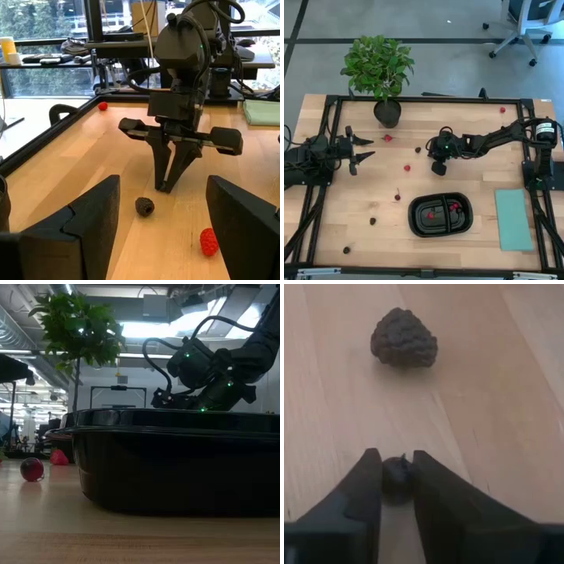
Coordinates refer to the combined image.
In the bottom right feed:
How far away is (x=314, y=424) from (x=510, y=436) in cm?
7.0

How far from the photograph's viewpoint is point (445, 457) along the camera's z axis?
0.337ft

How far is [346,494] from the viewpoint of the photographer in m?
0.070

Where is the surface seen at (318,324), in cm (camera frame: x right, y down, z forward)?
(-4.4, -4.2, 11.6)

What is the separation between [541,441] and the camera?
110 millimetres

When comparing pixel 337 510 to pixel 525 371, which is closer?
pixel 337 510

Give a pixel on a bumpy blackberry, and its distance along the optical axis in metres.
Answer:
(405, 339), 0.106 metres

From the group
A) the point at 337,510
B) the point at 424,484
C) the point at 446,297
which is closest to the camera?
the point at 337,510

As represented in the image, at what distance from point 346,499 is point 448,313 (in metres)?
0.092

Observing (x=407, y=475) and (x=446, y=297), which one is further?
(x=446, y=297)

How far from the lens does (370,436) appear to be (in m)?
0.102

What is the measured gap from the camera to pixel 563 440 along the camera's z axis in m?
0.112

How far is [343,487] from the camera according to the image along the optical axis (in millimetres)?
74

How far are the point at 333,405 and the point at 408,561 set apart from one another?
59 millimetres

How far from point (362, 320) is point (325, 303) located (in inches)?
0.72

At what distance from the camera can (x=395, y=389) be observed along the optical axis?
109 millimetres

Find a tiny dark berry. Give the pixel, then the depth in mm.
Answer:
(394, 476), 95 mm

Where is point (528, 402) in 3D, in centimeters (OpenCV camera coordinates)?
(3.8, -0.8, 11.6)

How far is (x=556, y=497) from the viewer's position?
104mm
